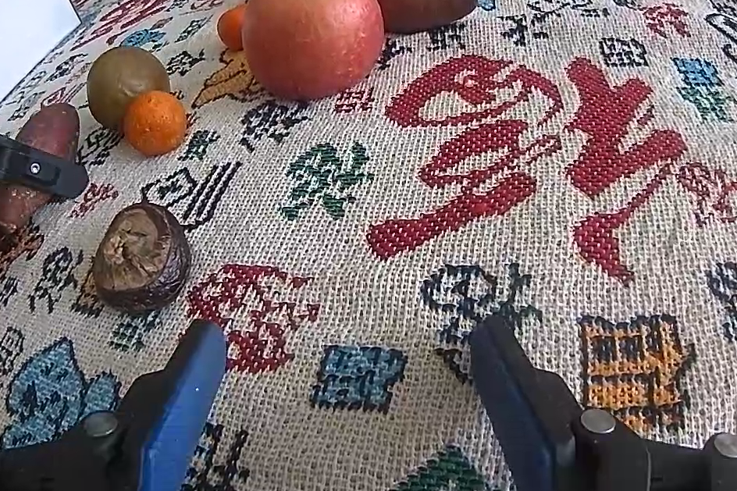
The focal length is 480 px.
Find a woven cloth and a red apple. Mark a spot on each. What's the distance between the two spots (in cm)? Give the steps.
Woven cloth: at (656, 154), depth ≈ 14.9 cm
Red apple: at (313, 31), depth ≈ 19.4 cm
Difference across the image ≈ 13.9 cm
Depth difference = 19.4 - 14.9 = 4.5 cm
Total distance = √(difference across the image² + depth difference²) = √(13.9² + 4.5²) = 14.6 cm
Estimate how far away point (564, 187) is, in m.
0.151
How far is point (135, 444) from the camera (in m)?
0.070
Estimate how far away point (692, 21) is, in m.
0.186
